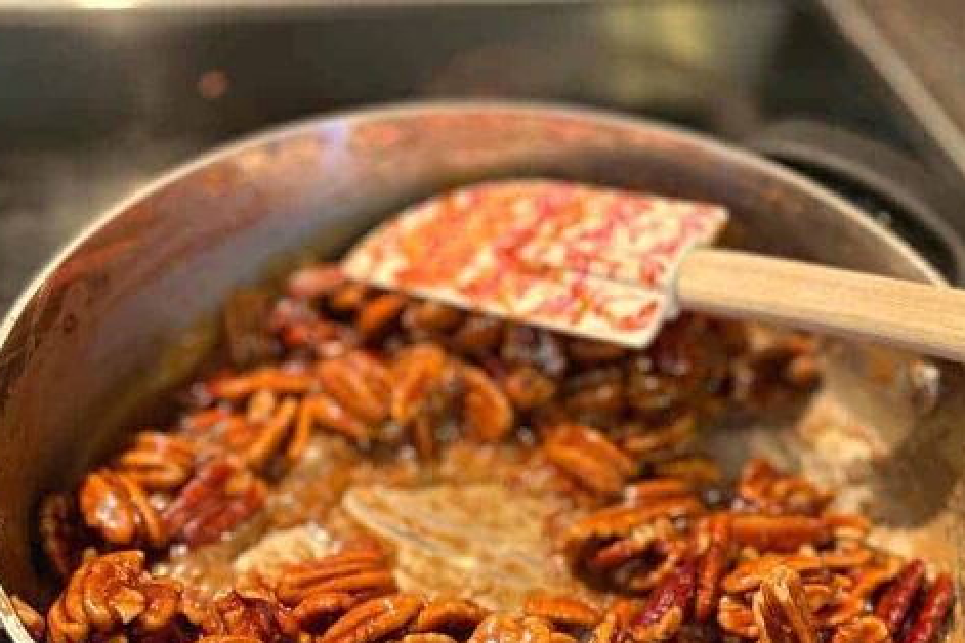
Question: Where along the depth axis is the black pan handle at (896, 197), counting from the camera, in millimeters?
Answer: 566 mm.

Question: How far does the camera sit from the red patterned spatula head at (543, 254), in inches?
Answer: 21 in.

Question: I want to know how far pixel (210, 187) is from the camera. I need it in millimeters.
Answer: 542 mm.

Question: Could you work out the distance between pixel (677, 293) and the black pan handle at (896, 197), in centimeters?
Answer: 9 cm.

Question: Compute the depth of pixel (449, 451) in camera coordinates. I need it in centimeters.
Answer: 55 cm.

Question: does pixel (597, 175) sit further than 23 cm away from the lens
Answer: Yep.

